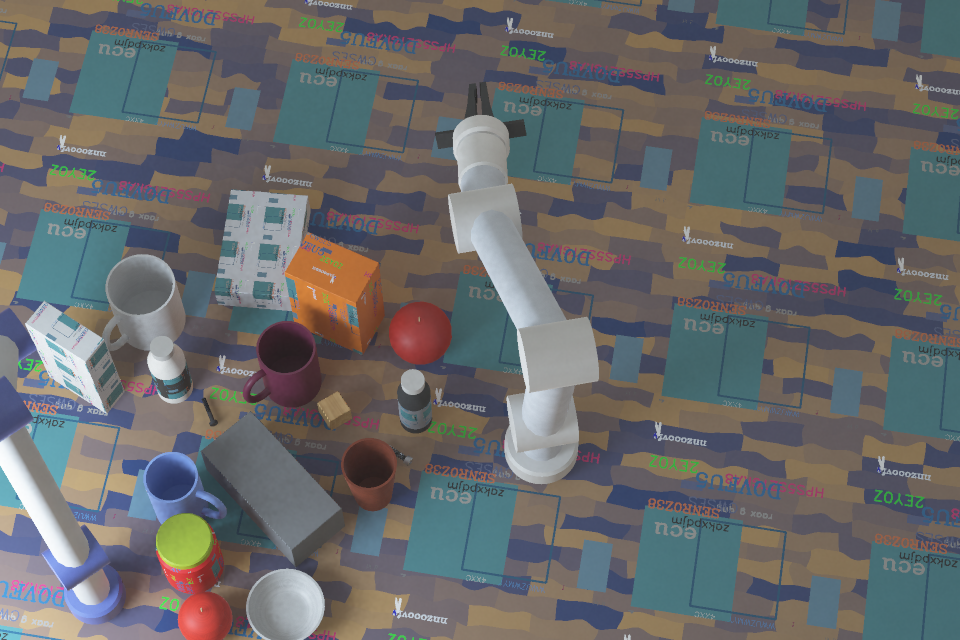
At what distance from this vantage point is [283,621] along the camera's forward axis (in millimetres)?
2775

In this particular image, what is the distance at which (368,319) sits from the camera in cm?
288.2

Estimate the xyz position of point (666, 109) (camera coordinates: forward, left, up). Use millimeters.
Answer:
(3090, -262, 296)

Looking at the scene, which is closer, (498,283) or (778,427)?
(498,283)

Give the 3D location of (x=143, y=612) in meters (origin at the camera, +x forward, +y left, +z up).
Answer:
(2.785, 0.427, -0.371)

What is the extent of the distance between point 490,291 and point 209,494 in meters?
0.490

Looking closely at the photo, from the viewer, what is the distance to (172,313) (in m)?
2.883

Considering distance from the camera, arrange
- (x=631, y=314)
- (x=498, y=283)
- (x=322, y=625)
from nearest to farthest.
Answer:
1. (x=498, y=283)
2. (x=322, y=625)
3. (x=631, y=314)

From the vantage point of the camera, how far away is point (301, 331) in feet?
9.346

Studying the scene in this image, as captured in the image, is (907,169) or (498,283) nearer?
(498,283)

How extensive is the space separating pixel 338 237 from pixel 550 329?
643 millimetres

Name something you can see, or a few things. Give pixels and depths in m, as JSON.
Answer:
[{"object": "bowl", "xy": [285, 605], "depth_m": 2.783}]

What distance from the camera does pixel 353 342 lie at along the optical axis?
114.47 inches

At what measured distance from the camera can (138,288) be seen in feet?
9.702

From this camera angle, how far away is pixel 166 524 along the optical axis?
272.1 cm

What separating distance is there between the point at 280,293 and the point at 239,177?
0.711 feet

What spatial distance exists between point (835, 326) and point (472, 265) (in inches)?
19.52

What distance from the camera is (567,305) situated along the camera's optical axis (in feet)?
9.720
